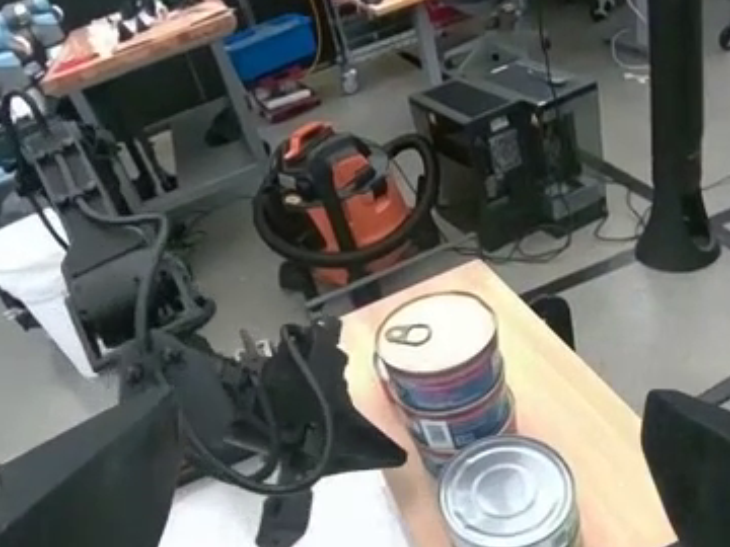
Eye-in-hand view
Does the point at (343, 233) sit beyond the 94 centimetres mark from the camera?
Yes
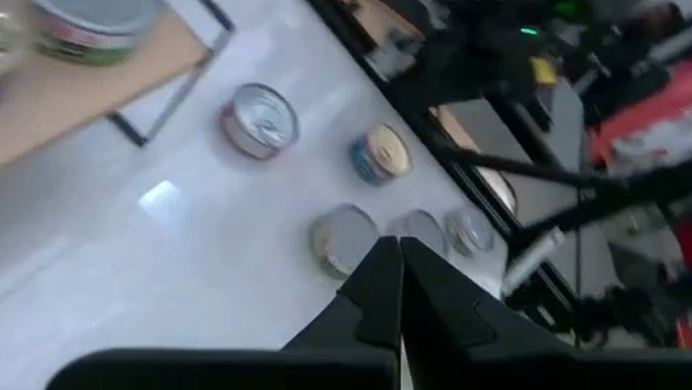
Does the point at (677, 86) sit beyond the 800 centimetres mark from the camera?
No
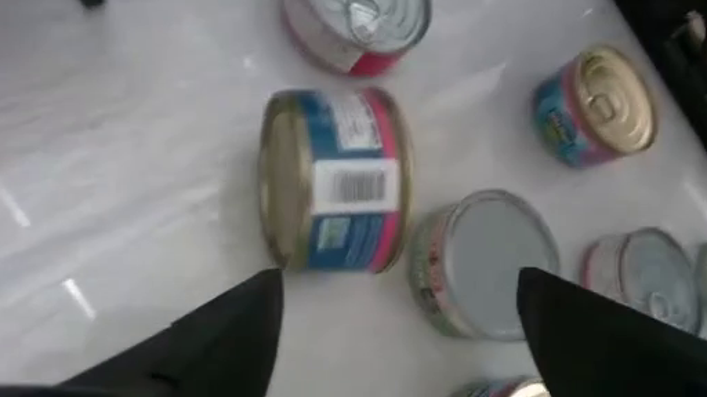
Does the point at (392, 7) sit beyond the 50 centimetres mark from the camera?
No
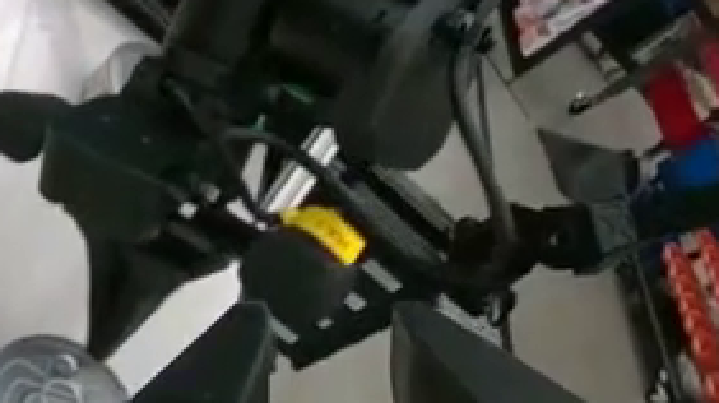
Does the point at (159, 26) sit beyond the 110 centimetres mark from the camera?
No
